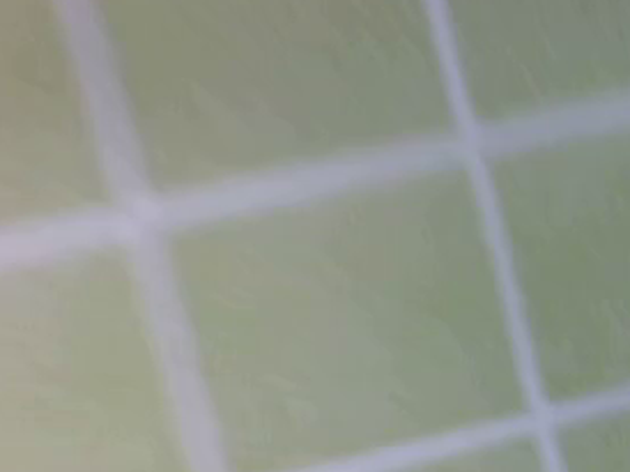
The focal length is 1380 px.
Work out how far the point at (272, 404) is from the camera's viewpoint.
24.7 cm
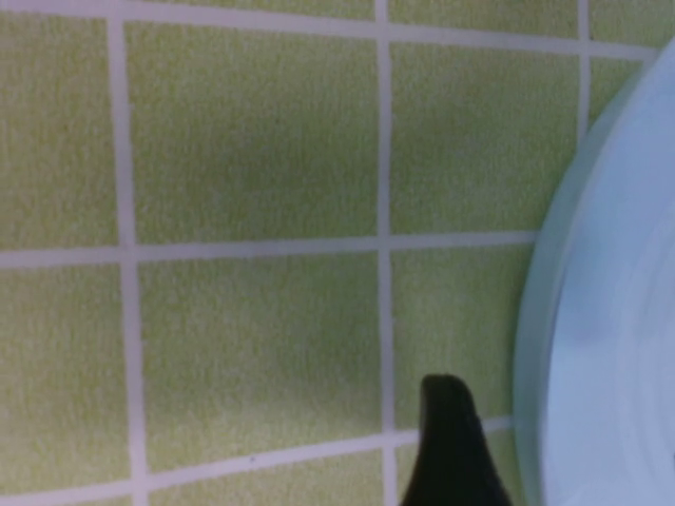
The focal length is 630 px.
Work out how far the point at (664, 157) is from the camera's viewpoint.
18.3 cm
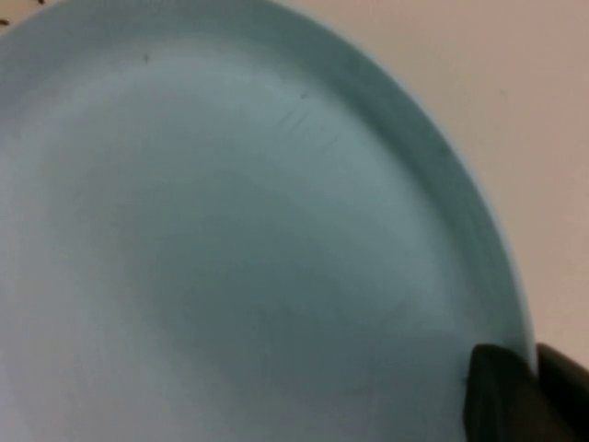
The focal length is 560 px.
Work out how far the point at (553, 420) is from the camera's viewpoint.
8.6 cm
